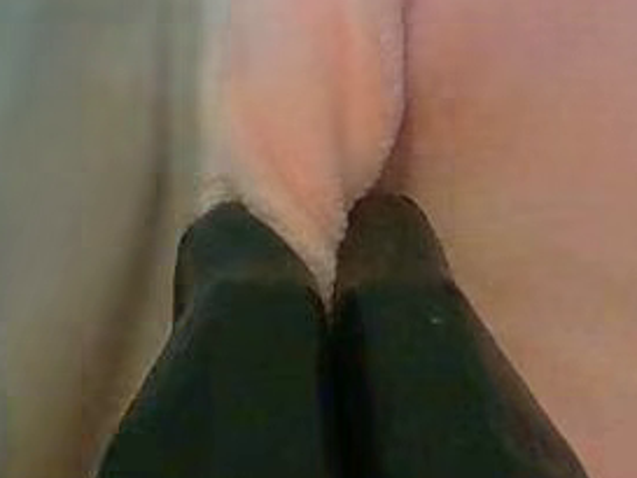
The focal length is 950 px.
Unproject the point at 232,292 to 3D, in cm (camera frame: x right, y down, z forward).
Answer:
(-0.7, 0.4, 7.3)

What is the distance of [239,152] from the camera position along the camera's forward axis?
0.291 ft

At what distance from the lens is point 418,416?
0.219ft

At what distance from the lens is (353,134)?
9.3 cm

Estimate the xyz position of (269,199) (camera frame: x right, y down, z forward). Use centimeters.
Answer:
(-0.4, -0.4, 8.6)

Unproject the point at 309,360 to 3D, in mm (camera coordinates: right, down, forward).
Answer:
(-1, 8, 69)

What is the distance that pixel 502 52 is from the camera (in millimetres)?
102

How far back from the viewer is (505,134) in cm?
10.2

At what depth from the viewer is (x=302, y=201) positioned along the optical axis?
8.7 centimetres

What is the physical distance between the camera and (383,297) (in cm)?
7.6

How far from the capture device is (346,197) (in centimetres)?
8.9

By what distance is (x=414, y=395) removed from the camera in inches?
2.68
